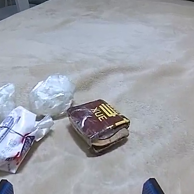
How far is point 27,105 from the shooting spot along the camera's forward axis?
0.977 feet

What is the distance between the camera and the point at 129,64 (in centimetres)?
37.1

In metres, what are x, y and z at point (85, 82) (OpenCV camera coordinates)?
(-0.017, -0.022, 0.331)

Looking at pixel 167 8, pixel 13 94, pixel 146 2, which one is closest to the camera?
pixel 13 94

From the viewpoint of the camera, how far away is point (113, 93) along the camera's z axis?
0.310 meters

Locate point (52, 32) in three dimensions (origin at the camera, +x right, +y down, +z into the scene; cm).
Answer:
(-11.7, -17.7, 57.7)

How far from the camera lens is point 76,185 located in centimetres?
19.3

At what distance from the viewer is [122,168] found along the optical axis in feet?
0.687

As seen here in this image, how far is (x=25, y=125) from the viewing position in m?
0.221

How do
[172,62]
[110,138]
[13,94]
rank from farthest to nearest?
[172,62]
[13,94]
[110,138]

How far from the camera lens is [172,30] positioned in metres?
0.585

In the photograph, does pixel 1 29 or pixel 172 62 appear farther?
pixel 1 29

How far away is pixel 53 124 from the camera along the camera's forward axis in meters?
0.253

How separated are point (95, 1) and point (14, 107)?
2.895 ft

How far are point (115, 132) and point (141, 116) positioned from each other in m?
0.051

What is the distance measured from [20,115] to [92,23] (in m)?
0.492

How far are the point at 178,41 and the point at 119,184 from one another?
0.408 m

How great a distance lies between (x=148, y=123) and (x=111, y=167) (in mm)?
78

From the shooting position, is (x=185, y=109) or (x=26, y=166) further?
(x=185, y=109)

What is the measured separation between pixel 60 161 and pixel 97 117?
6.3 centimetres

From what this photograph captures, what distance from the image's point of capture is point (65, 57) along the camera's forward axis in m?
0.412

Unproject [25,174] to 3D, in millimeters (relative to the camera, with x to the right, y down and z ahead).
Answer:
(-71, 76, 203)

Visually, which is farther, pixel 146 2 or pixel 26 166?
pixel 146 2
